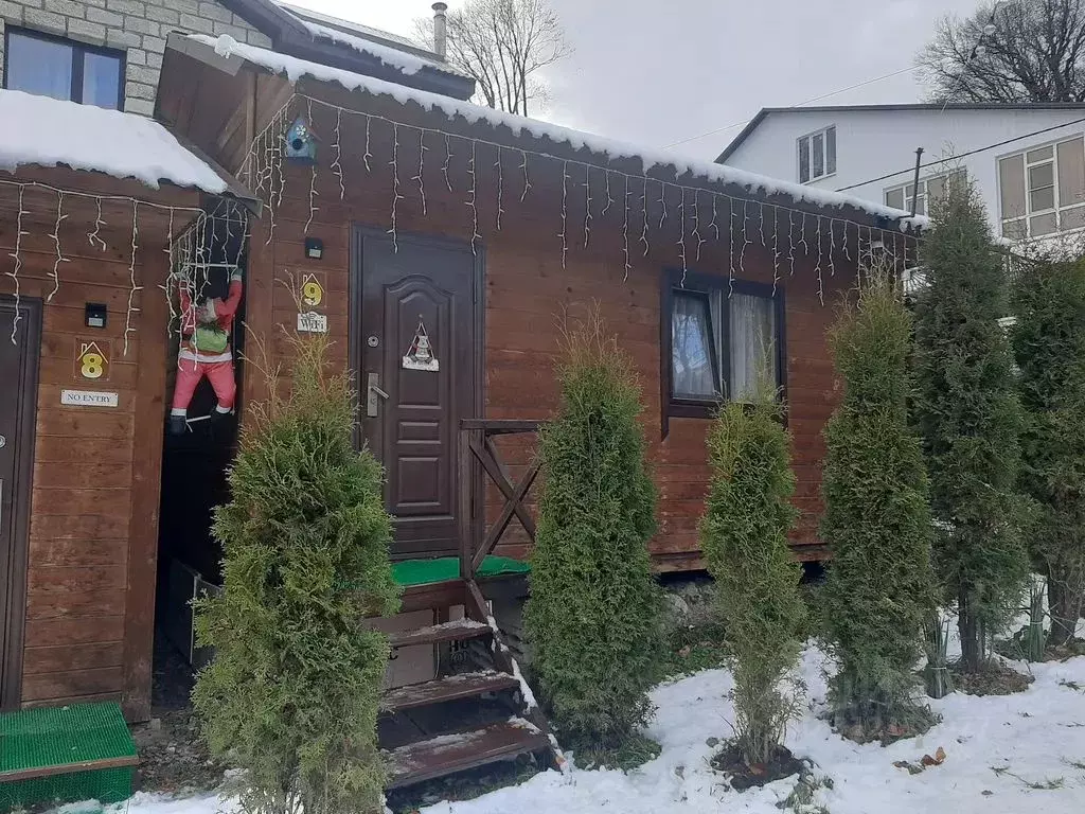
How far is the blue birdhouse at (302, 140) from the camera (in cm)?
425.4
